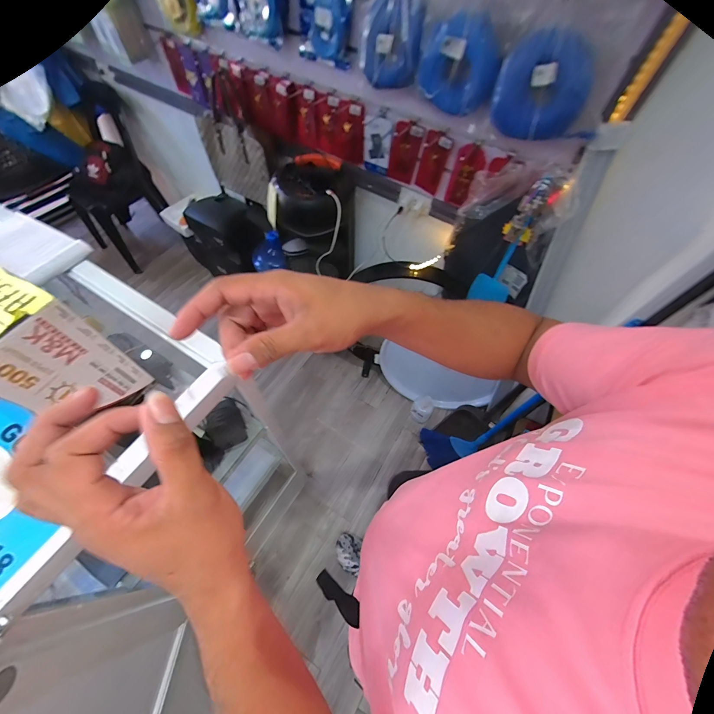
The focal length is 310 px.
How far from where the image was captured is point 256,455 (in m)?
1.032

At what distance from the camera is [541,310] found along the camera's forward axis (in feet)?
3.460

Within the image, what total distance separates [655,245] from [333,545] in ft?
4.607

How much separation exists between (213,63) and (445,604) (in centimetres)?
145.6

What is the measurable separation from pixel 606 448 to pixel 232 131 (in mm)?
1333

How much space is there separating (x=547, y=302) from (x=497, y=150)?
49.2 centimetres

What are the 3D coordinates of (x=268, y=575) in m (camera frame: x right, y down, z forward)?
(-0.329, 0.817, 1.165)

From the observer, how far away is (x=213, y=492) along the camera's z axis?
189 mm

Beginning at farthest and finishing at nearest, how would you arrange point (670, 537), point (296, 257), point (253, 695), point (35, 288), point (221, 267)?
point (221, 267), point (296, 257), point (35, 288), point (253, 695), point (670, 537)

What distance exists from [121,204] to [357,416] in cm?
163.6

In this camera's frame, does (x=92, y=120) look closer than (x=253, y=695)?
No

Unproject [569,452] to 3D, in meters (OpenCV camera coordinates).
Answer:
(0.159, 0.072, 0.233)

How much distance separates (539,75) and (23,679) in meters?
1.200

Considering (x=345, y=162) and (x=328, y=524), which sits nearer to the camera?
(x=345, y=162)

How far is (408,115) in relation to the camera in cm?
84.7

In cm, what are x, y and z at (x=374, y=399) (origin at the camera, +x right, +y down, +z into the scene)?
(8.9, 21.5, 158.3)

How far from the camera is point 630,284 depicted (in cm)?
87.6

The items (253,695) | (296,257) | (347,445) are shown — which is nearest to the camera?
(253,695)

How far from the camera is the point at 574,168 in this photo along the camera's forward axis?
2.540ft

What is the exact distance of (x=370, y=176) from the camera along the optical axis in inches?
41.12

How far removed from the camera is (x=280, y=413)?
149.7cm

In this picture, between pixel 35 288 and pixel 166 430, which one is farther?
pixel 35 288

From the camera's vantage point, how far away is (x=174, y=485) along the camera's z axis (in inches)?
6.90
